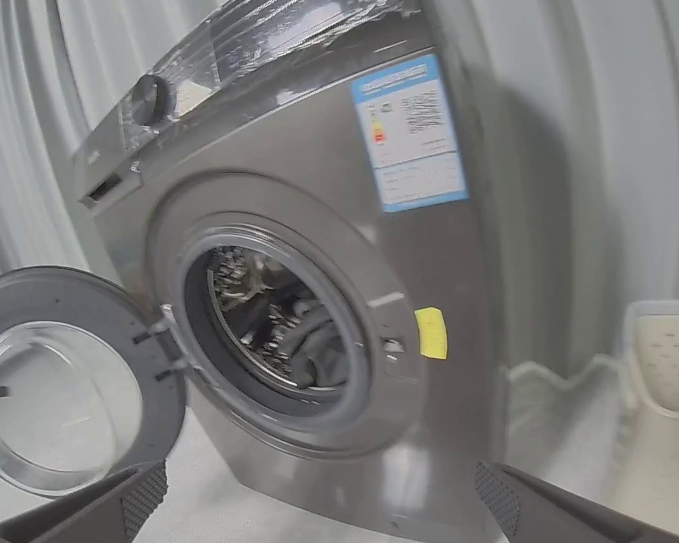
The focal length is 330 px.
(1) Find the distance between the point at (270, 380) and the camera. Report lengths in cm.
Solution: 56.1 centimeters.
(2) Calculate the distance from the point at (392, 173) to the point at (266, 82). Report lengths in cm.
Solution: 13.6 centimeters.
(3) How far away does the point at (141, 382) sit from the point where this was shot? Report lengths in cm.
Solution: 48.3 centimeters.
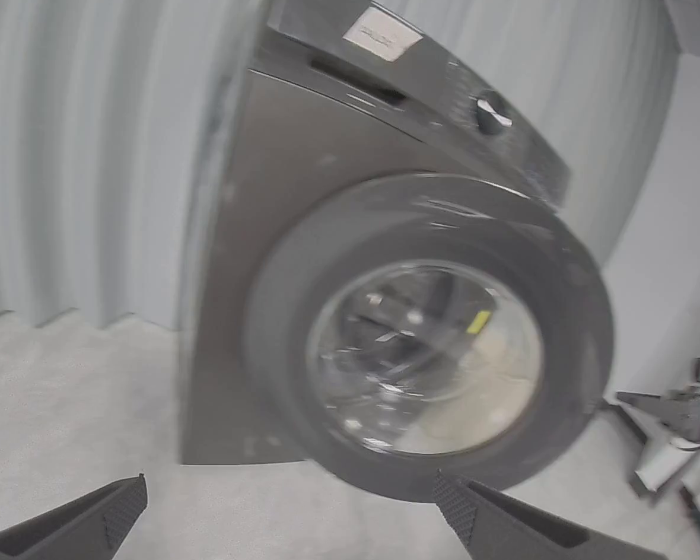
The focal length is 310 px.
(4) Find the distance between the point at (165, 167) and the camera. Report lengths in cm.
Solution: 66.3 centimeters.
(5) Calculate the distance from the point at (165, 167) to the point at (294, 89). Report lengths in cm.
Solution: 55.2 centimeters.
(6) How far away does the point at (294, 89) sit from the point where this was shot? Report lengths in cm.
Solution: 28.9 centimeters.
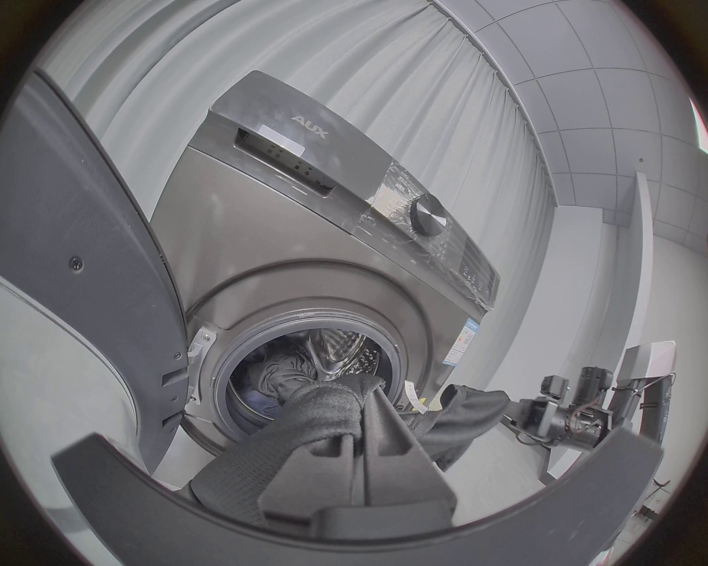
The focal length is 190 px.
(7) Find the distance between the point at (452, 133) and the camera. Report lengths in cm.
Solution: 82.1 centimeters.
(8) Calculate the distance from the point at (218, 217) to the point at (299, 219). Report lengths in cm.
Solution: 8.7 centimeters.
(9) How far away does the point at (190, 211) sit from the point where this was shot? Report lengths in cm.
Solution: 15.4 centimeters.
